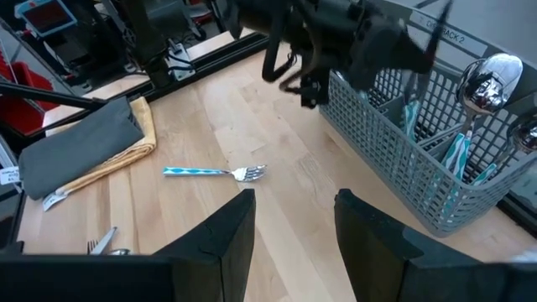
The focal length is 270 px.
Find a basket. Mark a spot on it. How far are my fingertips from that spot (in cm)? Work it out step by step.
Where the fingertips would meet: at (296, 198), depth: about 10.9 cm
Basket: at (448, 202), depth: about 29.2 cm
Forward = object depth - fingertip depth = 29.2 - 10.9 = 18.3 cm
Right of the fingertips: about 18.4 cm
Down from the fingertips: about 3.6 cm
Distance = sqrt(forward^2 + right^2 + down^2) = sqrt(18.3^2 + 18.4^2 + 3.6^2) = 26.2 cm
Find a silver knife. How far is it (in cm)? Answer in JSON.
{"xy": [101, 246], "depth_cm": 44.9}
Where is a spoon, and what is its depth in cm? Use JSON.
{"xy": [491, 75], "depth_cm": 25.1}
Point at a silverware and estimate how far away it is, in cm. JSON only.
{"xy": [248, 173], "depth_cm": 48.4}
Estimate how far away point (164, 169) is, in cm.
52.9
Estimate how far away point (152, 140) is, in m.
0.576
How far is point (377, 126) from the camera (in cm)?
35.2
